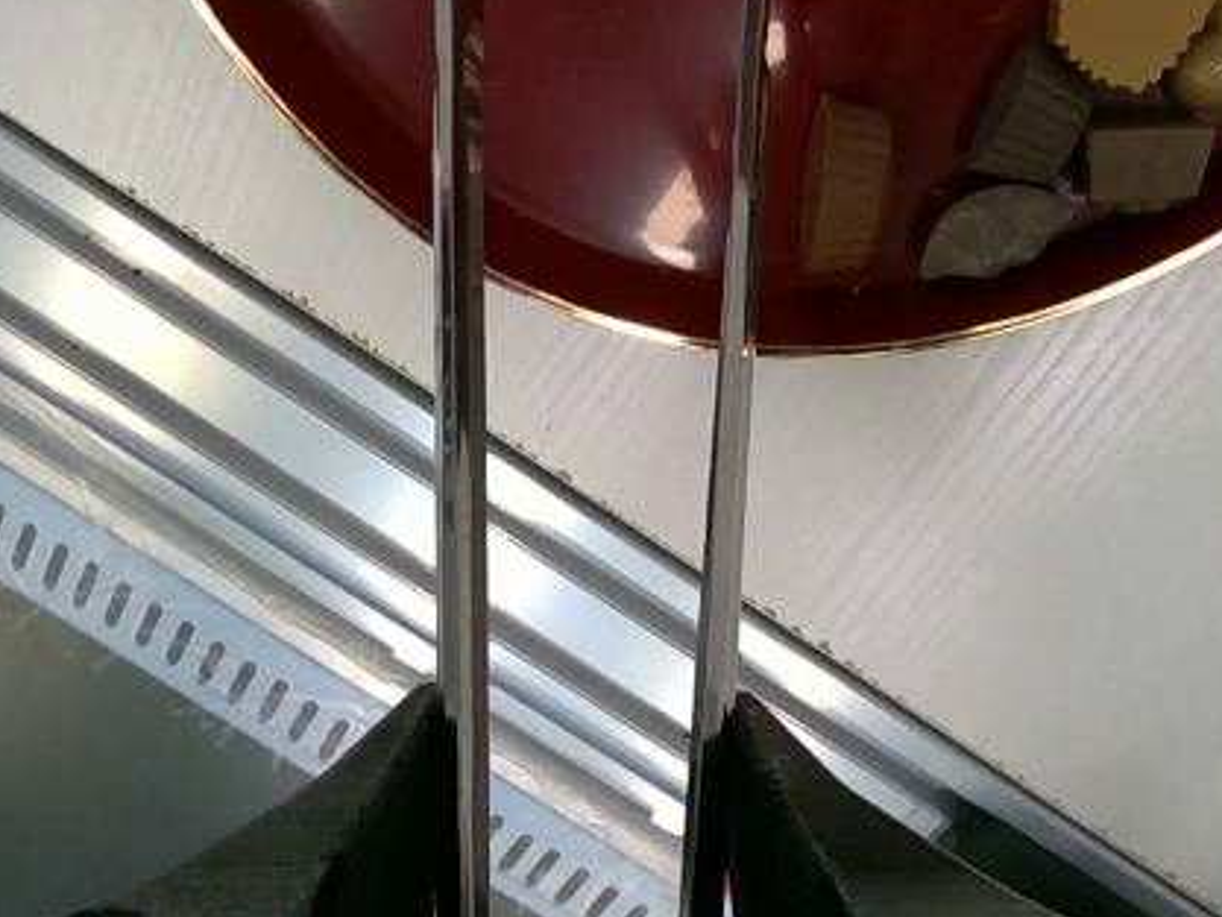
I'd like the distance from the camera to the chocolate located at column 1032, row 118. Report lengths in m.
0.231
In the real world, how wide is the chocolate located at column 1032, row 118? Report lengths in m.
0.019
